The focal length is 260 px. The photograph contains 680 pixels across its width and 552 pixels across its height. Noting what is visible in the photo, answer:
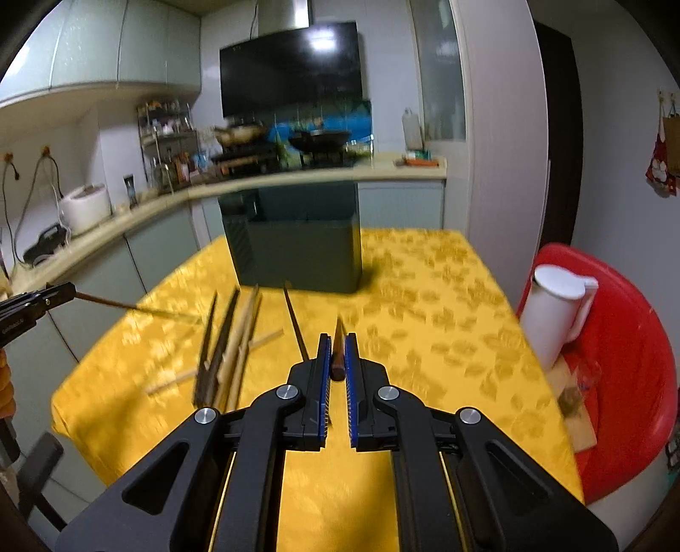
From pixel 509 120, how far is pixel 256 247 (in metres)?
0.816

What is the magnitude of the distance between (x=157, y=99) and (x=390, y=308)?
1.736m

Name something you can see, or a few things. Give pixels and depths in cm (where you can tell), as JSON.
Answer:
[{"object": "dark green utensil holder box", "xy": [297, 250], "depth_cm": 37.3}, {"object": "red stool", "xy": [628, 381]}, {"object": "white jug", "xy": [557, 310], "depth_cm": 38.4}, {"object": "brown chopstick", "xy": [338, 352]}, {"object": "yellow tablecloth", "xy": [425, 305], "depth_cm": 35.5}]

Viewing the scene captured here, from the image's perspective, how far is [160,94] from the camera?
98.3cm

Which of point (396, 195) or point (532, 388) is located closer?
point (532, 388)

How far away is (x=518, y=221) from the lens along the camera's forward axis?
2.380 feet

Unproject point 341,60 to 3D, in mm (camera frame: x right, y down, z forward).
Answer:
(22, -1183, 1057)

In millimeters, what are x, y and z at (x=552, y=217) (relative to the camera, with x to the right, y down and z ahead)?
(1078, -307, 953)

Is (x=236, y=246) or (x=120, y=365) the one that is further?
(x=236, y=246)

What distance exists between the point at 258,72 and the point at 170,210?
3.089 ft

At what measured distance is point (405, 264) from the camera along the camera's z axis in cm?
46.6

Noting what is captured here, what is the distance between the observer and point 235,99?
3.937ft

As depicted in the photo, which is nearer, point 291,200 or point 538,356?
point 291,200

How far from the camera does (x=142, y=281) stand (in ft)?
2.743

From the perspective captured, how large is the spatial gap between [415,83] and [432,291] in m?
1.444

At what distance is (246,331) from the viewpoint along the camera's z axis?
32.3 cm

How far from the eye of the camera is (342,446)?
18.9 centimetres

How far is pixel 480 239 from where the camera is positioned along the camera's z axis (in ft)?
2.567
